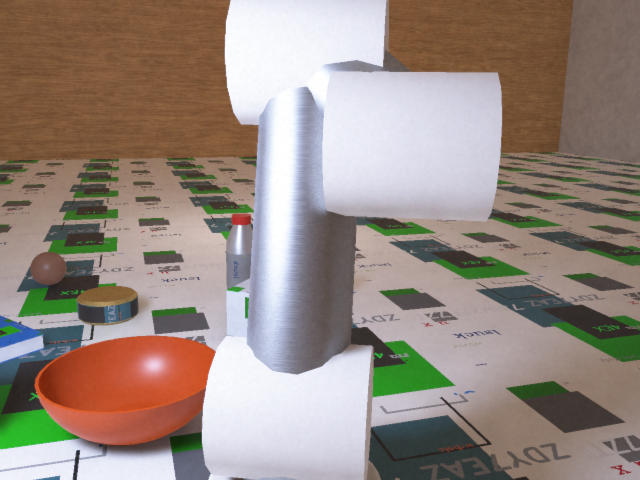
the ball at column 48, row 268 distance from lens (inches) ... 40.5
camera-to-can at column 107, row 305 distance (inches) ... 34.1
camera-to-point column 92, row 157 distance (inches) ... 122.7
greater camera distance (point column 79, row 366, point column 245, row 301) ... point column 245, row 301
